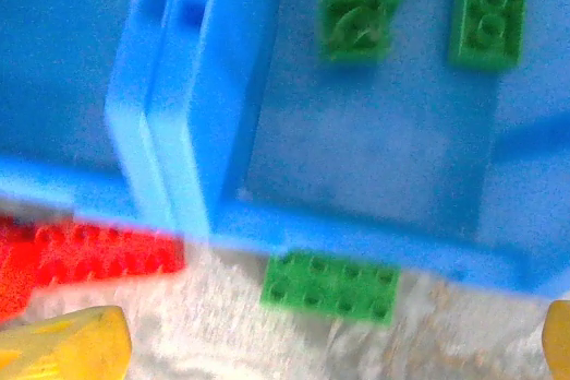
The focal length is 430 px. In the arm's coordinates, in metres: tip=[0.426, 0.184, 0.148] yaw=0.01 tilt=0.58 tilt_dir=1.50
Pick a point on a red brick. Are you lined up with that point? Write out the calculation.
Red brick: pixel (102, 257)
Spot straight below the gripper: (324, 271)
Offset right in the image ≈ -0.104 m
Offset up in the image ≈ 0.008 m
Image right, in the arm's axes = (cos(yaw), sin(yaw)) = (cos(0.01), sin(0.01)) = (1.000, 0.010)
Image up, in the arm's axes = (-sin(yaw), cos(yaw)) = (-0.010, 1.000)
Move = offset right · image right + offset up · image up = -0.104 · (1.000, 0.010) + 0.008 · (-0.010, 1.000) = (-0.104, 0.007) m
New position = tip + move = (0.426, 0.184) + (-0.104, 0.007) = (0.322, 0.191) m
Length of the move = √((-0.104)² + 0.007²) = 0.104 m
Lined up (within 0.02 m)? 0.104 ≥ 0.02, so no
